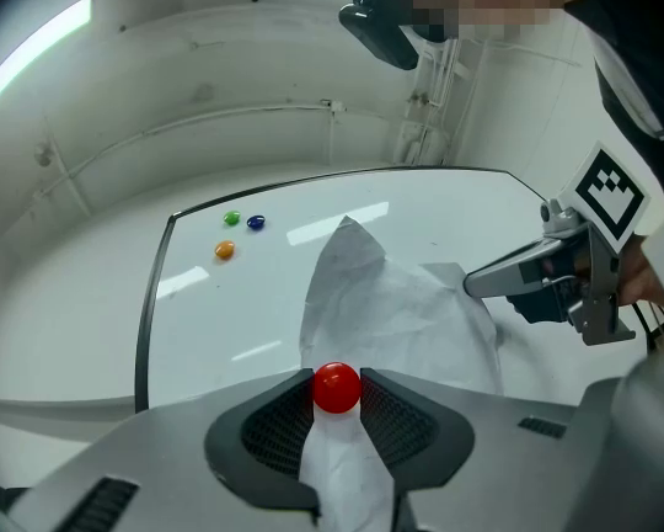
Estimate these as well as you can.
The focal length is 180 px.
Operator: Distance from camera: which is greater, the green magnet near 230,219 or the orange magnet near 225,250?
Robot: The green magnet is further.
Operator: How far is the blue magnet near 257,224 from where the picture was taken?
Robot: About 270 mm from the camera.
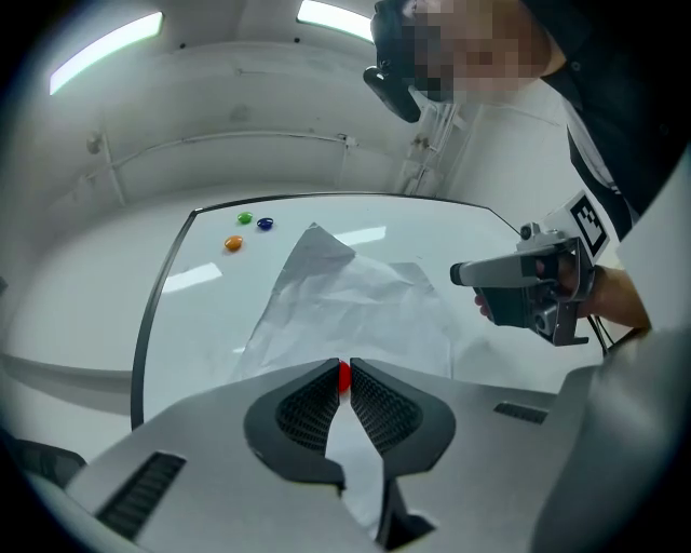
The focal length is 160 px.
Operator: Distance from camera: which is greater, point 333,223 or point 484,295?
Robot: Point 333,223 is further.
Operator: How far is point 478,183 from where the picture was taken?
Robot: About 1568 mm from the camera.
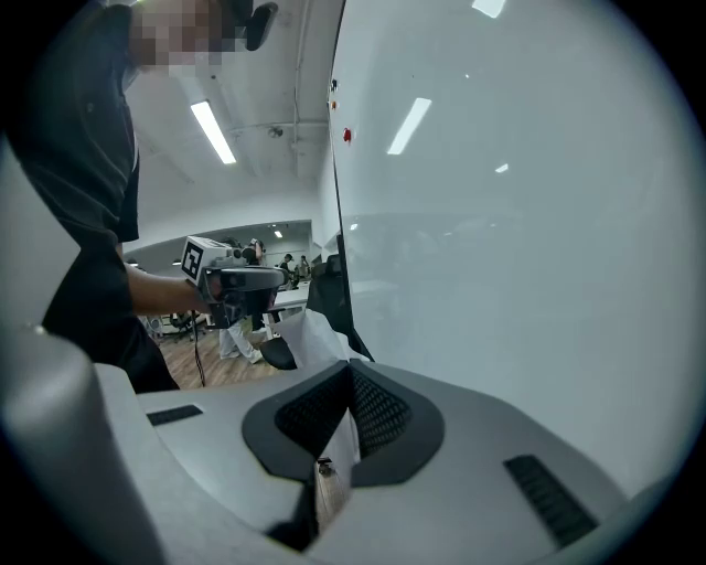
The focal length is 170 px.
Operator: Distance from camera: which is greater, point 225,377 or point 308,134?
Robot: Point 308,134 is further.
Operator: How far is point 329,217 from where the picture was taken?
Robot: About 2542 mm from the camera.
